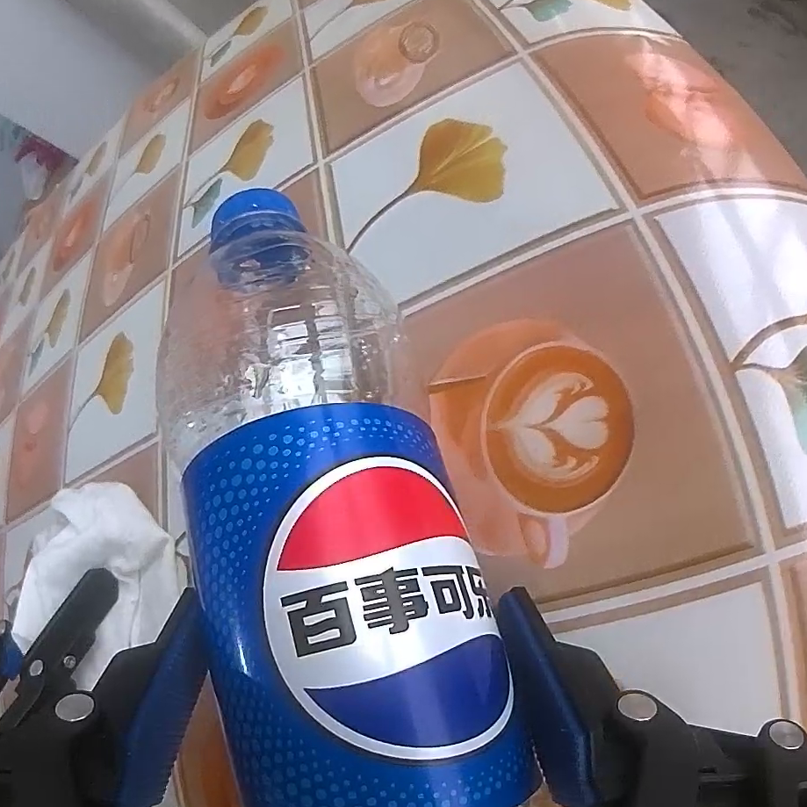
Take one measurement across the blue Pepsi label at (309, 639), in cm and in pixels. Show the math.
Physical size ≈ 5.6 cm
Opposite edges: (211, 665), (487, 594)
Size in pixels = √((487 - 211)² + (665 - 594)²) = 285 px
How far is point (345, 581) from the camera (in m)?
0.094
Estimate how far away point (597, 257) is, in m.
0.140
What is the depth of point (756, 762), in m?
0.060
